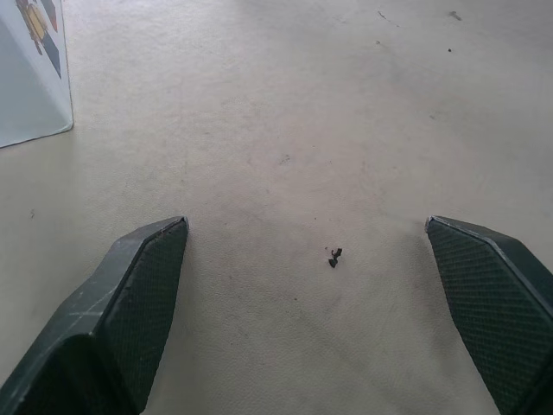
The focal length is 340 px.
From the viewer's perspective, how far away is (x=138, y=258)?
68 millimetres

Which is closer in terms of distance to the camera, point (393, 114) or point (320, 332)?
point (320, 332)

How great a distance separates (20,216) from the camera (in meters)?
0.103

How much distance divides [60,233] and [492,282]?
116 millimetres

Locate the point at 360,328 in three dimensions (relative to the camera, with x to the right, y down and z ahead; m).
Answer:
(0.022, 0.033, 0.093)

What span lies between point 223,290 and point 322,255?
0.031m

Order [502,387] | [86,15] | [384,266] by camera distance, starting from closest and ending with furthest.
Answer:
1. [502,387]
2. [384,266]
3. [86,15]

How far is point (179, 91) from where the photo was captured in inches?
5.38

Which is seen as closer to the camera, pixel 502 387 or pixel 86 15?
pixel 502 387

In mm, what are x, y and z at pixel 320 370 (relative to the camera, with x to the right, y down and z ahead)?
(10, 41, 86)

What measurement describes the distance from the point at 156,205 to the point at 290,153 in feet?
0.165

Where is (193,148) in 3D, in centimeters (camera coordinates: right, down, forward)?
(-3.1, -2.2, 12.1)

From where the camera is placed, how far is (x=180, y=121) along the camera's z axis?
0.414 feet

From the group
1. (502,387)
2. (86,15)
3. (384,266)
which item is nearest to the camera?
(502,387)

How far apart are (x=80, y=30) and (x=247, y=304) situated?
0.490 feet

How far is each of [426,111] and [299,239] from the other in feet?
0.264

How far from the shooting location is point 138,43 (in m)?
0.151

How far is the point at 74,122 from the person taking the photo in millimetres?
127

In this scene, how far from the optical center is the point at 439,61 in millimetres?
157

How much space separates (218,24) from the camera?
0.525 ft

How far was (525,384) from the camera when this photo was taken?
6.1cm

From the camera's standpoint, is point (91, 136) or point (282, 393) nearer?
point (282, 393)
